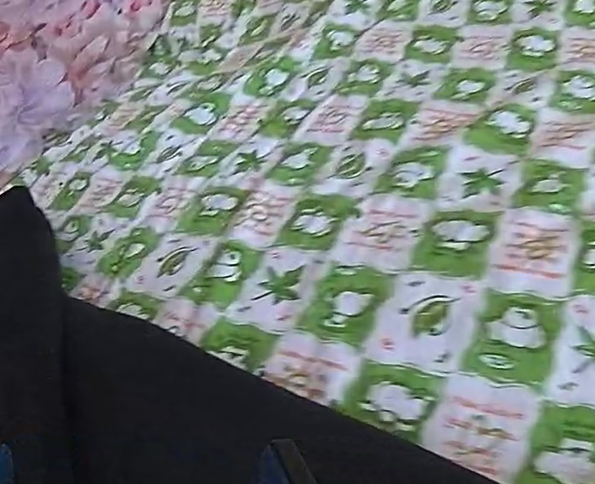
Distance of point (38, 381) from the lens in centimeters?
23.2 cm
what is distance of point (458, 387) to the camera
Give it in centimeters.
20.7 cm
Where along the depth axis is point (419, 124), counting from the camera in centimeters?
33.6 cm
